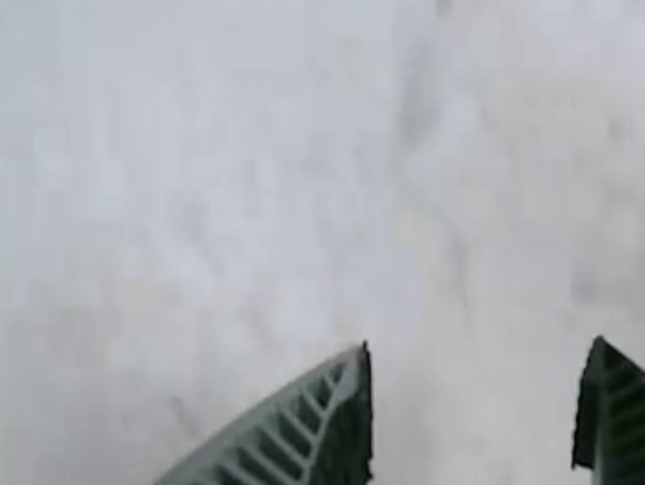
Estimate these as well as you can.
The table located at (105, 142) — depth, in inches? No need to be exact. 9 in.
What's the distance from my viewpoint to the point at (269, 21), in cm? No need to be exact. 21 cm.
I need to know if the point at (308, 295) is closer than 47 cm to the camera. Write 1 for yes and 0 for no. 1
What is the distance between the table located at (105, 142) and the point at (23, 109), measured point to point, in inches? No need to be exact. 1 in.
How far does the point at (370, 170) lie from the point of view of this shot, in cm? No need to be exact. 19 cm.
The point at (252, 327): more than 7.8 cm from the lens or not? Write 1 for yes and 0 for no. 1
